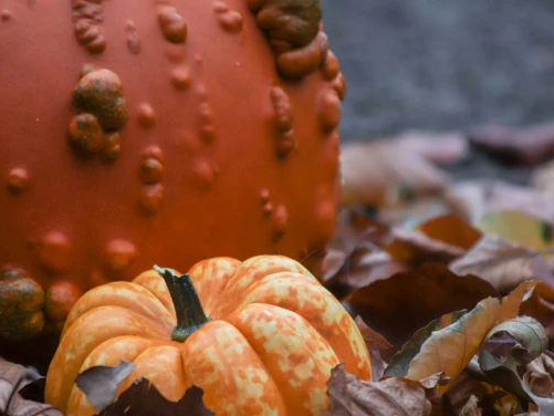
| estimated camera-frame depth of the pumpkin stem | 0.452 m |
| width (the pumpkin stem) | 0.009 m |
